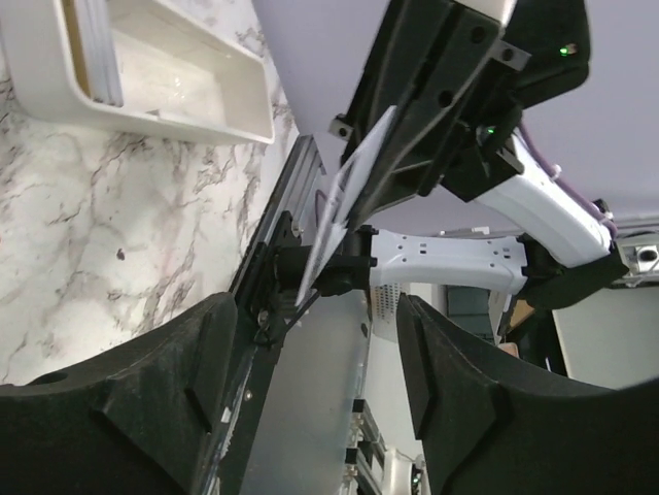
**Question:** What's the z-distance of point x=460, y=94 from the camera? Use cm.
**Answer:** Roughly 20.0 centimetres.

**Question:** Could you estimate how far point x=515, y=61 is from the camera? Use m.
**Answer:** 0.211 metres.

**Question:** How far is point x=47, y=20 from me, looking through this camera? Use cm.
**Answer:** It's 22.4 centimetres away.

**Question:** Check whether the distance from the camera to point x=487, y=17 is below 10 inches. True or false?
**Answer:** true

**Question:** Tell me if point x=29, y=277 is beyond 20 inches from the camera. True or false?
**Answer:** false

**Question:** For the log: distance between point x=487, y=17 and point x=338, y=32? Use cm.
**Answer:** 49.3 centimetres or so.

